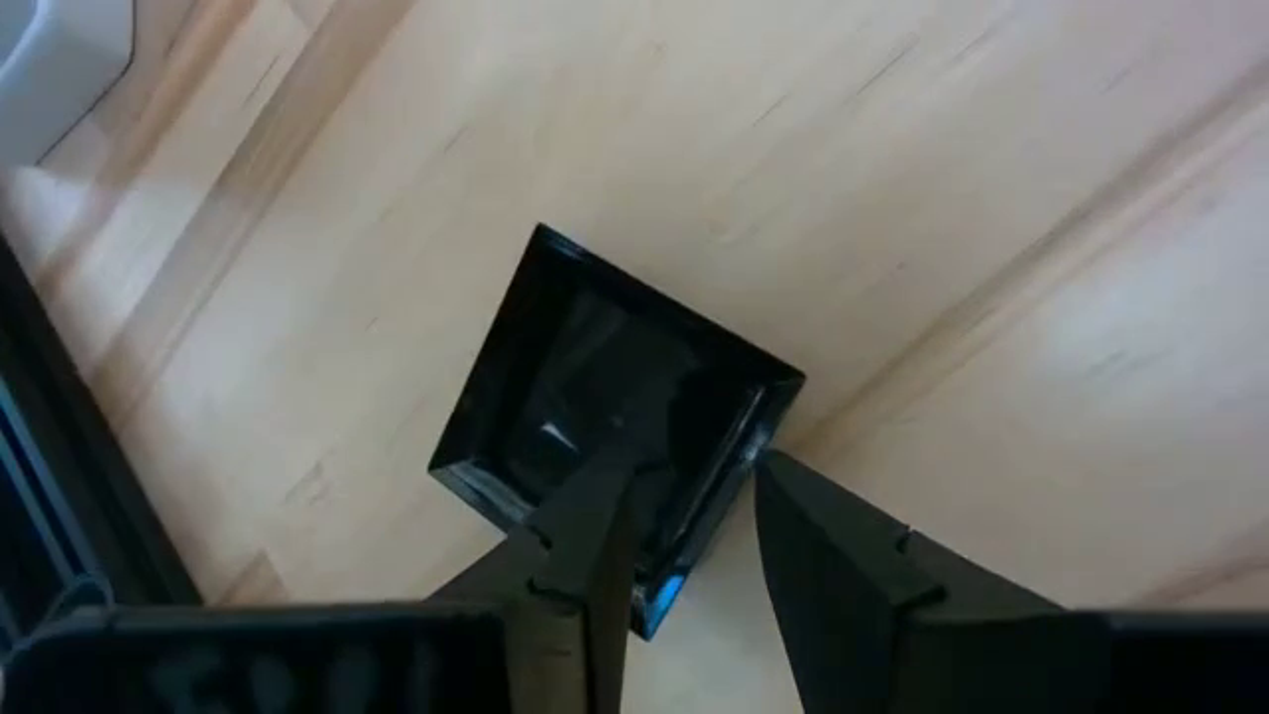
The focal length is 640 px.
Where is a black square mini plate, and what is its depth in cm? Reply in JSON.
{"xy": [597, 354], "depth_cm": 13.7}
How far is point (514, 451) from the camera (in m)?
0.145
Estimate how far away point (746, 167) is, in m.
0.132
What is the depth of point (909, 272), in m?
0.121
